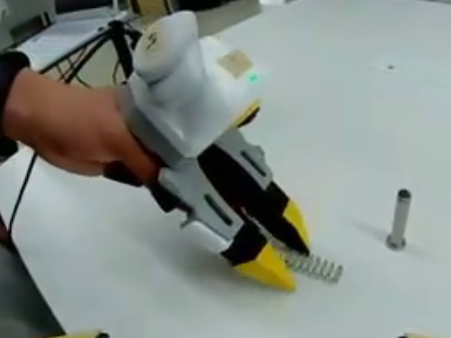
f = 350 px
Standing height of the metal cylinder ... 56 mm
